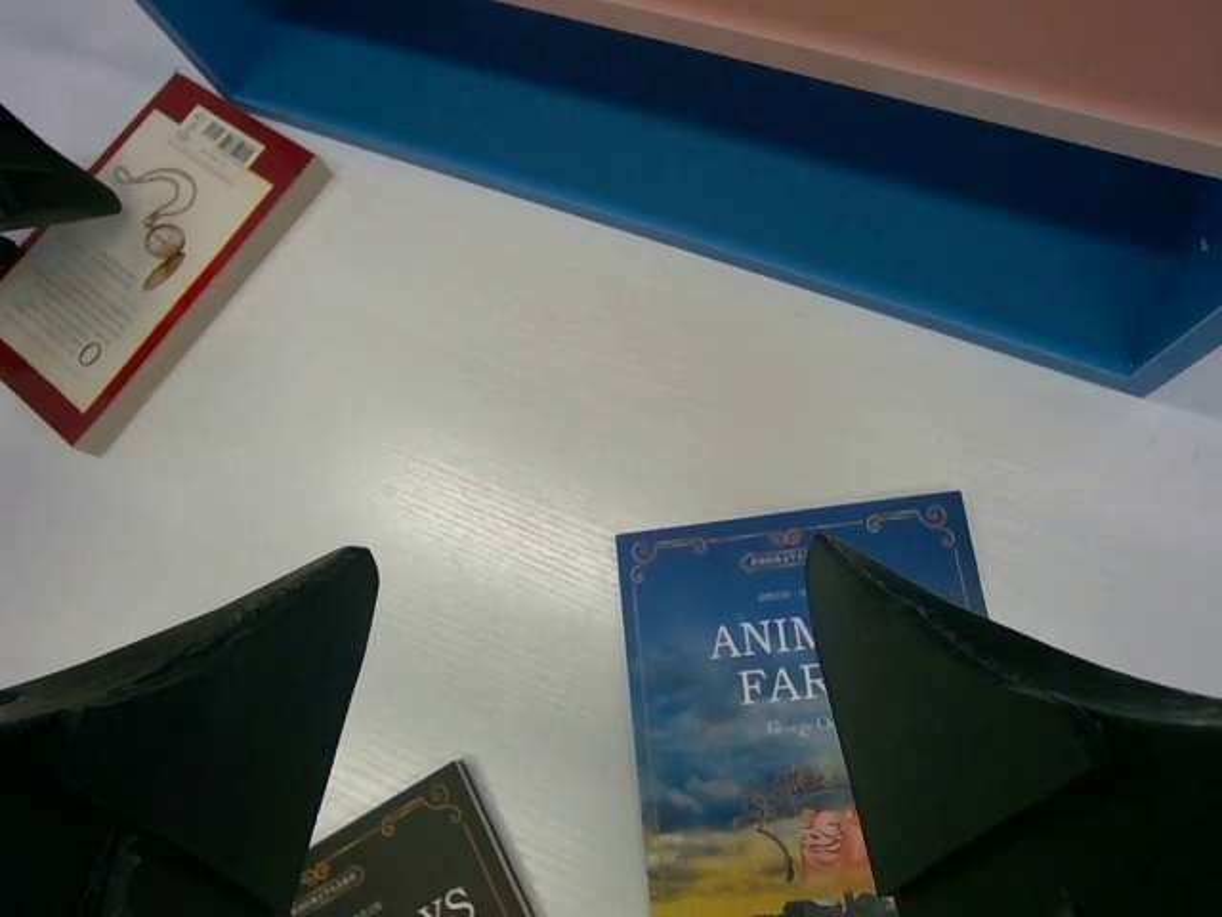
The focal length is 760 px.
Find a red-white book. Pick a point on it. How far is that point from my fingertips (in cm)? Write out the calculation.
Where the fingertips would meet: pixel (588, 562), depth ≈ 14.9 cm
Red-white book: pixel (107, 297), depth ≈ 40.4 cm
Forward = object depth - fingertip depth = 40.4 - 14.9 = 25.5 cm
Right of the fingertips ≈ -26.9 cm
Down from the fingertips ≈ -11.0 cm
Distance = √(forward² + right² + down²) = √(25.5² + (-26.9)² + (-11.0)²) = 38.7 cm
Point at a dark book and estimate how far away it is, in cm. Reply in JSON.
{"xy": [422, 858], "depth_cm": 30.2}
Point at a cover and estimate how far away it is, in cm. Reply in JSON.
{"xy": [749, 812], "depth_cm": 28.8}
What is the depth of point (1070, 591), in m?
0.298
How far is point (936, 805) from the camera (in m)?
0.091
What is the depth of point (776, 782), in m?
0.289
